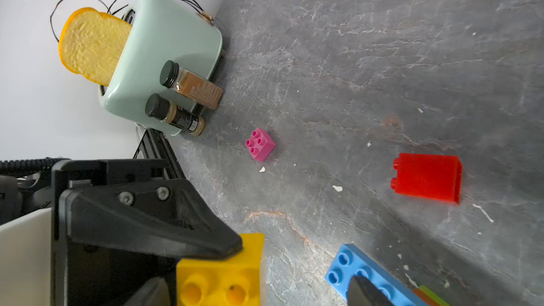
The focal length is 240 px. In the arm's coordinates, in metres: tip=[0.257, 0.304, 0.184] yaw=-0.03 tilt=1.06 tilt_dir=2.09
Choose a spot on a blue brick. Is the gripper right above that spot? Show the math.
Blue brick: at (352, 263)
Going straight down, the gripper lands at: (258, 289)
Gap right in the image ≈ -0.011 m (measured in the arm's xy plane; from this camera angle, the point appears right of the landing spot)
Gap up in the image ≈ 0.006 m
Image right, in the arm's axes = (cos(yaw), sin(yaw)) = (cos(-0.03), sin(-0.03)) = (1.000, -0.030)
Image up, in the arm's axes = (-sin(yaw), cos(yaw)) = (0.030, 1.000)
Move = gap right × image right + gap up × image up = -0.011 × (1.000, -0.030) + 0.006 × (0.030, 1.000) = (-0.011, 0.006) m
Target = tip + move = (0.257, 0.304) + (-0.011, 0.006) = (0.246, 0.310) m
Length of the move = √((-0.011)² + 0.006²) = 0.013 m
Lined up (within 0.02 m)? 0.013 < 0.02, so yes
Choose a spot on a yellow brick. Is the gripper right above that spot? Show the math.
Yellow brick: at (219, 286)
Going straight down, the gripper lands at: (258, 289)
Gap right in the image ≈ -0.008 m
Gap up in the image ≈ 0.001 m
Image right, in the arm's axes = (cos(yaw), sin(yaw)) = (cos(-0.03), sin(-0.03)) = (1.000, -0.030)
Image up, in the arm's axes = (-sin(yaw), cos(yaw)) = (0.030, 1.000)
Move = gap right × image right + gap up × image up = -0.008 × (1.000, -0.030) + 0.001 × (0.030, 1.000) = (-0.008, 0.001) m
Target = tip + move = (0.257, 0.304) + (-0.008, 0.001) = (0.249, 0.305) m
Length of the move = √((-0.008)² + 0.001²) = 0.008 m
Lined up (within 0.02 m)? 0.008 < 0.02, so yes
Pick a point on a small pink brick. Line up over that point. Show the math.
Small pink brick: at (260, 145)
Going straight down, the gripper lands at: (258, 289)
Gap right in the image ≈ -0.137 m
Gap up in the image ≈ 0.141 m
Image right, in the arm's axes = (cos(yaw), sin(yaw)) = (cos(-0.03), sin(-0.03)) = (1.000, -0.030)
Image up, in the arm's axes = (-sin(yaw), cos(yaw)) = (0.030, 1.000)
Move = gap right × image right + gap up × image up = -0.137 × (1.000, -0.030) + 0.141 × (0.030, 1.000) = (-0.133, 0.145) m
Target = tip + move = (0.257, 0.304) + (-0.133, 0.145) = (0.124, 0.449) m
Length of the move = √((-0.133)² + 0.145²) = 0.197 m
Lined up already (within 0.02 m)? 0.197 ≥ 0.02, so no
